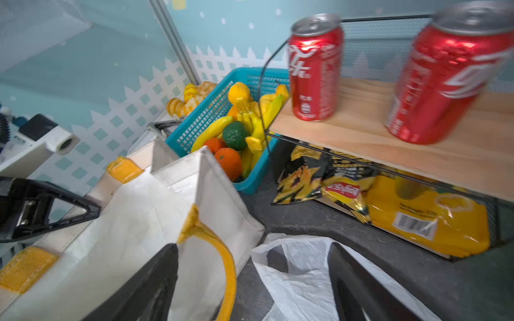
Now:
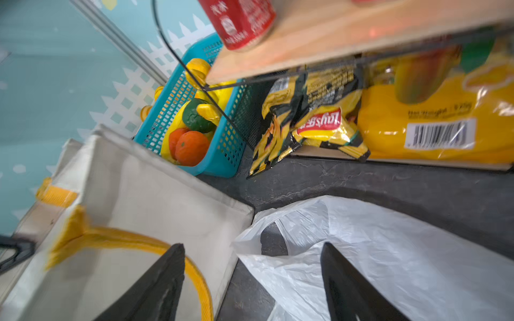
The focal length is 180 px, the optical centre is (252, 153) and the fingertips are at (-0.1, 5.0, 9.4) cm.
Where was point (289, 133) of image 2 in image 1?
[318, 187]
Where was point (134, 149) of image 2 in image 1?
[214, 166]
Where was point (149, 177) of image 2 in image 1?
[212, 186]
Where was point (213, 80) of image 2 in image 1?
[275, 131]
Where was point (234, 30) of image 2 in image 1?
[308, 112]
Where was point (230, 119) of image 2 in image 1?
[270, 153]
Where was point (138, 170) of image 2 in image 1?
[209, 180]
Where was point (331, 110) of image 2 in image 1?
[353, 184]
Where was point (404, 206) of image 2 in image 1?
[379, 262]
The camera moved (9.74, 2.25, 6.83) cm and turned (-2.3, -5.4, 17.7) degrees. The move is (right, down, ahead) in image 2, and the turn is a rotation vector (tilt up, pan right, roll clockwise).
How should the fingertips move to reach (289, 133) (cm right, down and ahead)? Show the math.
In image 1: (318, 187)
Lens distortion: small
Corrected for the turn = (318, 187) rotated by (2.3, 5.4, -17.7) degrees = (344, 156)
Shift in x = 344 - 289 = 55 px
Pixels from centre = 344 - 252 = 92 px
Depth = (focal length × move right - pixels from centre × move ahead) / shift = (180 × 9.74 - 92 × 6.83) / 55 = (1753.2 - 628.36) / 55 = 1124.84 / 55 = 20.5 cm
Right of the camera ≈ 4.2 cm
Down from the camera ≈ -2.1 cm
From the fingertips = (right, down, depth) - fingertips = (4.2, -2.1, 20.5) - (-0.1, 5.0, 9.4) = (4.3, -7.1, 11.1) cm
Between the fingers? no
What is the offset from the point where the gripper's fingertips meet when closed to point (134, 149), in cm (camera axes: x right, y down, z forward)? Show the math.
In image 1: (214, 166)
Lens distortion: small
Corrected for the turn = (214, 166) rotated by (2.3, 5.4, -17.7) degrees = (236, 167)
Shift in x = 236 - 134 = 102 px
Pixels from centre = 236 - 252 = -16 px
Depth = (focal length × move right - pixels from centre × move ahead) / shift = (180 × 9.74 - (-16) × 6.83) / 102 = (1753.2 - (-109.28)) / 102 = 1862.48 / 102 = 18.3 cm
Right of the camera = (x - centre x) × depth / focal length = (134 - 252) × 18.3 / 180 = -12.0 cm
Down from the camera = (y - centre y) × depth / focal length = (149 - 153) × 18.3 / 180 = -0.4 cm
From the fingertips = (right, down, depth) - fingertips = (-12.0, -0.4, 18.3) - (-0.1, 5.0, 9.4) = (-11.9, -5.4, 8.9) cm
Between the fingers? no
